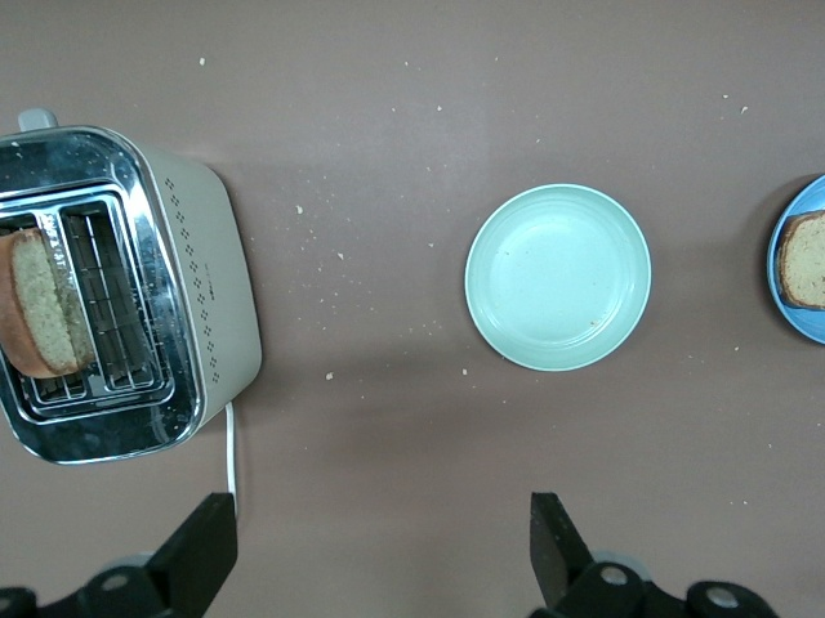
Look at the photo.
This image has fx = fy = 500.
> Relative to the blue plate @ (557, 277), is the toaster on the left or the right in the image?
(1) right
(2) left
2
> Compared to the slice, does the blue plate @ (557, 277) lie to the left or the right in this wrist-camera image?
(1) left
(2) right
2
> Does the blue plate @ (557, 277) measure narrower than 0.5 m?
(1) Yes
(2) No
1
> Which vertical direction in the frame gets the slice over to the toaster?
(1) up
(2) down
1
> Taking the blue plate @ (557, 277) as the reference, is the slice closer or farther from the camera's point of view?
(1) farther
(2) closer
2
